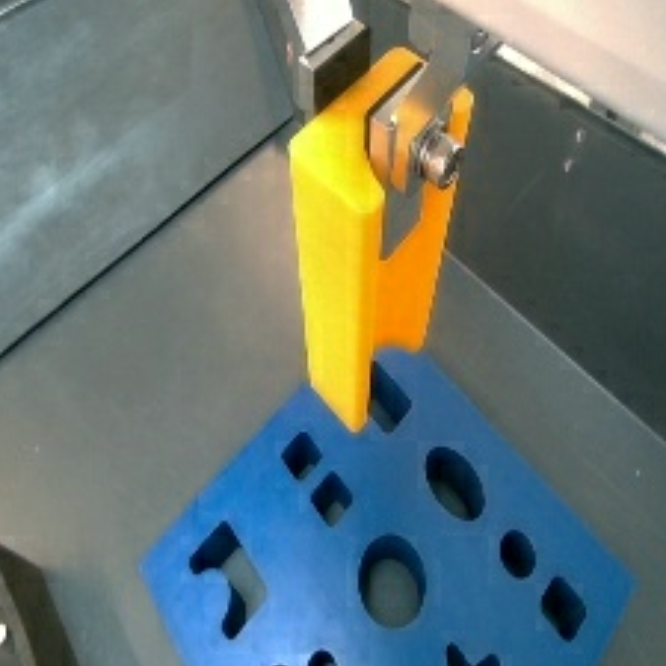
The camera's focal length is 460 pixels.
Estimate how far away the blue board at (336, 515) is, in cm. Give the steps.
True span ≈ 26.3 cm
Opposite edges: (185, 515), (572, 515)
Apparent span = 572 - 185 = 387 px
Distance from the camera = focal length × true span / apparent span = 460 × 26.3 / 387 = 31.3 cm
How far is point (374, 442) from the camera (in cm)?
33.6
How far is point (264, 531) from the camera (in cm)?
31.2
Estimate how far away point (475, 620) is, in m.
0.281
